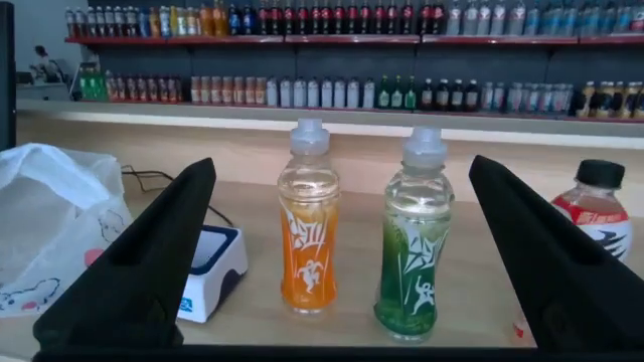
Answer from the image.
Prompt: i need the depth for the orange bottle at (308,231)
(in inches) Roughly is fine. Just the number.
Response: 13

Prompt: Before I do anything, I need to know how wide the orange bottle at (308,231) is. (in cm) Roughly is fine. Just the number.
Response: 6

